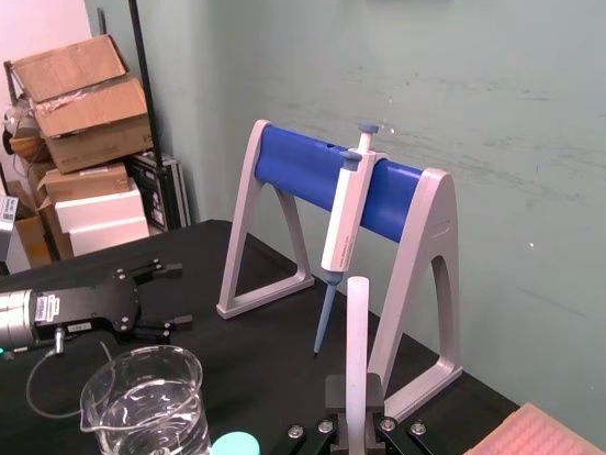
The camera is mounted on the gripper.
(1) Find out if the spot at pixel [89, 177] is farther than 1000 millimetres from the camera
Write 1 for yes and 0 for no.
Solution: 1
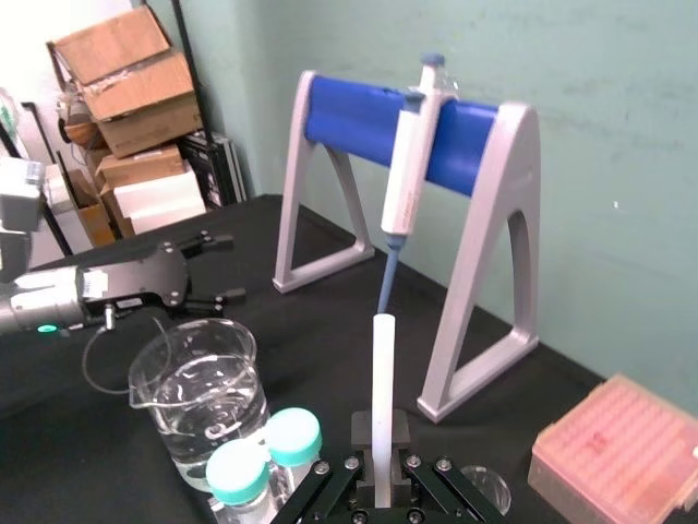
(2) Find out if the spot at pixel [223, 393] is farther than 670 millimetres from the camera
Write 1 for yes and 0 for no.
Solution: 0
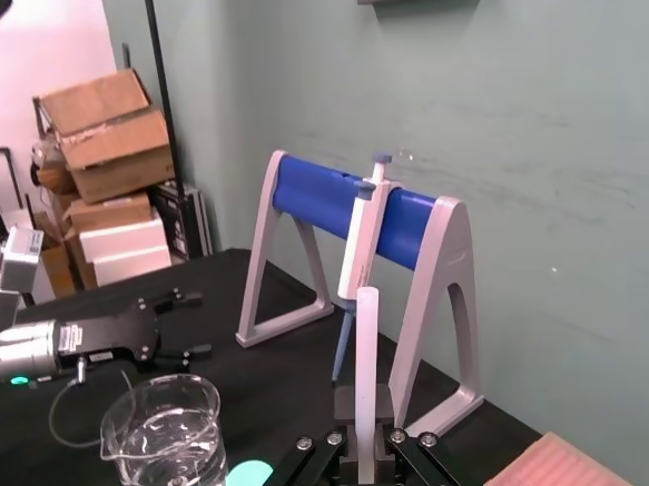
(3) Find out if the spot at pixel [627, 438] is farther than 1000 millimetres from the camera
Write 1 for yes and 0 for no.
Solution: 0
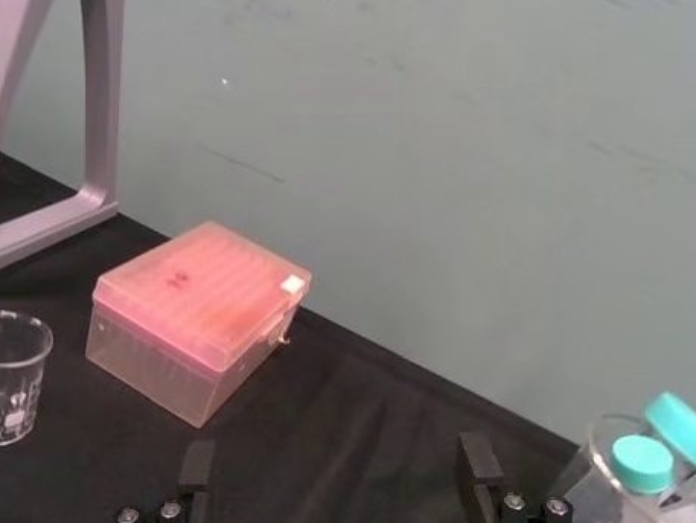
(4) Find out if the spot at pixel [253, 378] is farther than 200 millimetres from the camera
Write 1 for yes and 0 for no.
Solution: 1
